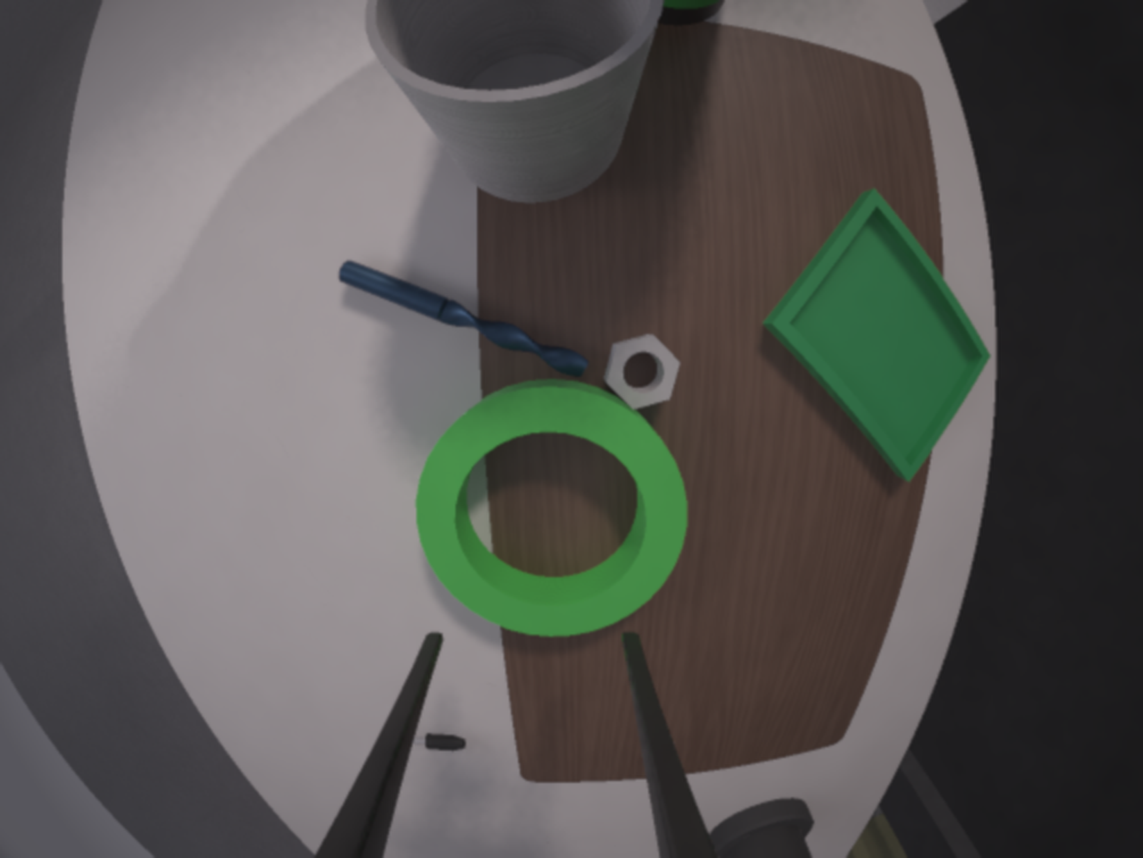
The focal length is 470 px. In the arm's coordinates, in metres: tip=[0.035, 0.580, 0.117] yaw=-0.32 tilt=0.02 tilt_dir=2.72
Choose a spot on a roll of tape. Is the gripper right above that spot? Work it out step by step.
Roll of tape: at (531, 592)
Spot straight below the gripper: (543, 529)
Offset right in the image ~ -0.006 m
Offset up in the image ~ -0.024 m
Image right, in the arm's axes = (cos(yaw), sin(yaw)) = (cos(-0.32), sin(-0.32)) = (0.949, -0.315)
Image up, in the arm's axes = (-sin(yaw), cos(yaw)) = (0.315, 0.949)
Move = offset right * image right + offset up * image up = -0.006 * (0.949, -0.315) + (-0.024) * (0.315, 0.949) = (-0.013, -0.021) m
New position = tip + move = (0.035, 0.580) + (-0.013, -0.021) = (0.022, 0.559) m
Distance to move = sqrt((-0.013)**2 + (-0.021)**2) = 0.025 m
Lined up (within 0.02 m)? 0.025 >= 0.02, so no
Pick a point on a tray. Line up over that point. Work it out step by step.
Tray: at (883, 333)
Spot straight below the gripper: (543, 529)
Offset right in the image ~ 0.161 m
Offset up in the image ~ 0.090 m
Image right, in the arm's axes = (cos(yaw), sin(yaw)) = (cos(-0.32), sin(-0.32)) = (0.949, -0.315)
Image up, in the arm's axes = (-sin(yaw), cos(yaw)) = (0.315, 0.949)
Move = offset right * image right + offset up * image up = 0.161 * (0.949, -0.315) + 0.090 * (0.315, 0.949) = (0.181, 0.035) m
New position = tip + move = (0.035, 0.580) + (0.181, 0.035) = (0.216, 0.615) m
Distance to move = sqrt(0.181**2 + 0.035**2) = 0.184 m
Lined up before the move (within 0.02 m)? 0.184 >= 0.02, so no
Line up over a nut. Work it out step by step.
Nut: at (659, 381)
Spot straight below the gripper: (543, 529)
Offset right in the image ~ 0.048 m
Offset up in the image ~ 0.067 m
Image right, in the arm's axes = (cos(yaw), sin(yaw)) = (cos(-0.32), sin(-0.32)) = (0.949, -0.315)
Image up, in the arm's axes = (-sin(yaw), cos(yaw)) = (0.315, 0.949)
Move = offset right * image right + offset up * image up = 0.048 * (0.949, -0.315) + 0.067 * (0.315, 0.949) = (0.067, 0.048) m
New position = tip + move = (0.035, 0.580) + (0.067, 0.048) = (0.102, 0.628) m
Distance to move = sqrt(0.067**2 + 0.048**2) = 0.082 m
Lined up before the move (within 0.02 m)? 0.082 >= 0.02, so no
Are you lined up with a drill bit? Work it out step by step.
Drill bit: at (458, 315)
Spot straight below the gripper: (543, 529)
Offset right in the image ~ -0.030 m
Offset up in the image ~ 0.094 m
Image right, in the arm's axes = (cos(yaw), sin(yaw)) = (cos(-0.32), sin(-0.32)) = (0.949, -0.315)
Image up, in the arm's axes = (-sin(yaw), cos(yaw)) = (0.315, 0.949)
Move = offset right * image right + offset up * image up = -0.030 * (0.949, -0.315) + 0.094 * (0.315, 0.949) = (0.001, 0.099) m
New position = tip + move = (0.035, 0.580) + (0.001, 0.099) = (0.036, 0.679) m
Distance to move = sqrt(0.001**2 + 0.099**2) = 0.099 m
Lined up (within 0.02 m)? 0.099 >= 0.02, so no
